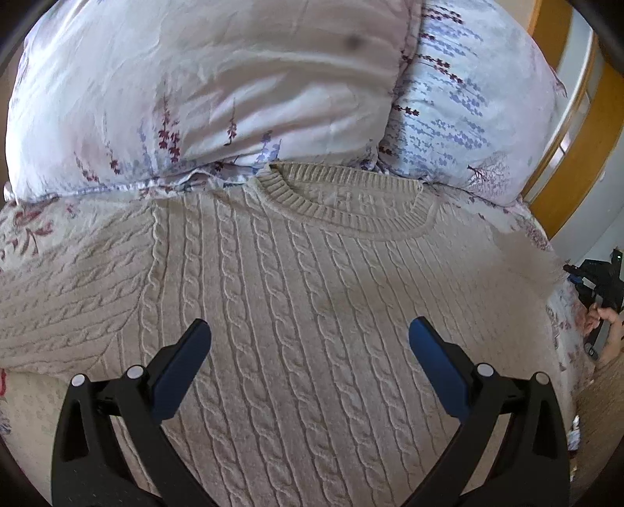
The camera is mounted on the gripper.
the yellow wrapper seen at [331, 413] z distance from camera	not in frame
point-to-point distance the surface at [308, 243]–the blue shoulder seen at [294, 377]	not in frame
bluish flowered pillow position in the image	[468, 101]
